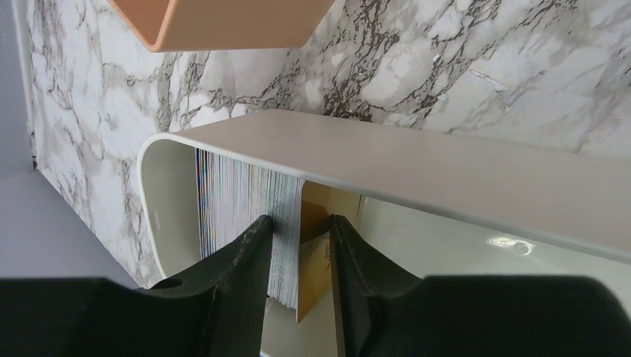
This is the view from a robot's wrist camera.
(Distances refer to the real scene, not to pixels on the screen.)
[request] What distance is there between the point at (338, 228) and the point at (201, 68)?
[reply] Approx. 0.161 m
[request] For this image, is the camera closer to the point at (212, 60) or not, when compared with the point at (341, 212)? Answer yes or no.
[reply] No
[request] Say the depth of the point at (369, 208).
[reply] Approx. 0.184 m
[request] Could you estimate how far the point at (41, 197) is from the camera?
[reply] Approx. 0.451 m
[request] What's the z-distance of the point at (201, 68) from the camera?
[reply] Approx. 0.218 m
